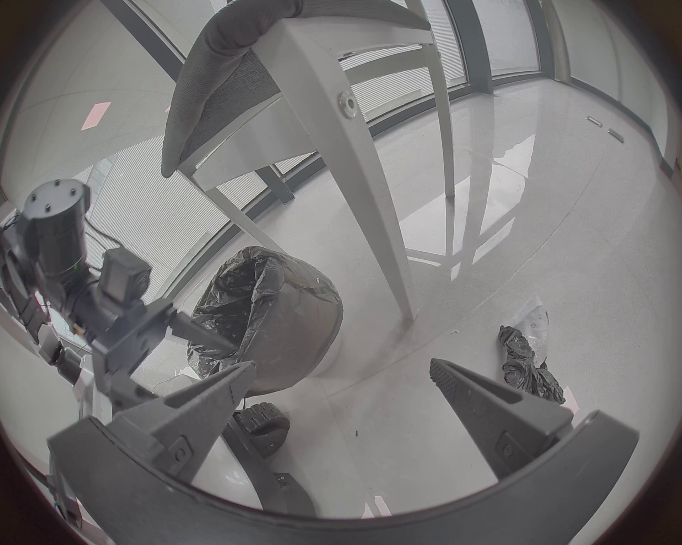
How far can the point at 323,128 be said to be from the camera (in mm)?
78

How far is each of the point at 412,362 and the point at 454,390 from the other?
0.292 metres

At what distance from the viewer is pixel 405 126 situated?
2.470 feet

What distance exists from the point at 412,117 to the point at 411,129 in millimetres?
178

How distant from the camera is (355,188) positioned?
0.362 feet

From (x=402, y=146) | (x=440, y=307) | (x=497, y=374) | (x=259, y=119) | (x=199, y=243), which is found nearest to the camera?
(x=259, y=119)

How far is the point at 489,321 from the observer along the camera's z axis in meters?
0.283

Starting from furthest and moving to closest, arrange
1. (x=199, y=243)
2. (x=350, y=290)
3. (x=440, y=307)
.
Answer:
(x=199, y=243), (x=350, y=290), (x=440, y=307)

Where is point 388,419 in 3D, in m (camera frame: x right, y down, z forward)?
(0.091, 0.275, 0.286)

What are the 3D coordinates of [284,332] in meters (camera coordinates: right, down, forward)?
(-0.066, 0.070, 0.210)

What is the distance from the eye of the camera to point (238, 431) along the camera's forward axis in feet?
0.731

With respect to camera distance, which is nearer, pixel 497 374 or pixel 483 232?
pixel 497 374

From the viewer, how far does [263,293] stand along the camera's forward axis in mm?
212

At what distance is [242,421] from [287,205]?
824mm

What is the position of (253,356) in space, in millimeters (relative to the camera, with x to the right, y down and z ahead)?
(-95, 91, 183)

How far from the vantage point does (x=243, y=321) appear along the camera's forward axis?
311mm

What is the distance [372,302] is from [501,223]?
14.89 inches

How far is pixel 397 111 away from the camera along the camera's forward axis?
75.6 cm

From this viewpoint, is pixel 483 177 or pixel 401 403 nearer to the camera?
pixel 401 403

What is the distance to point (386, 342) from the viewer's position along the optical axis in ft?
1.194

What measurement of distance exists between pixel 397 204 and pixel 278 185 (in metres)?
0.539

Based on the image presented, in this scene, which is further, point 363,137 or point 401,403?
point 401,403

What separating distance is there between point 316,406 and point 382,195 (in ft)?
1.404
